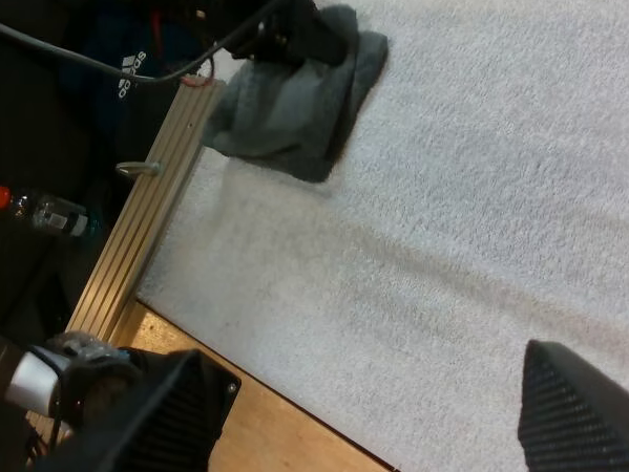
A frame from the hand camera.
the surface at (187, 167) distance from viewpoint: 713 millimeters
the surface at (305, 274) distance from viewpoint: 531 millimeters
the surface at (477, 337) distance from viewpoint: 410 millimeters
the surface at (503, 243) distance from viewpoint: 421 millimeters
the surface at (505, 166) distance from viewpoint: 441 millimeters
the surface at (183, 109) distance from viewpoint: 755 millimeters
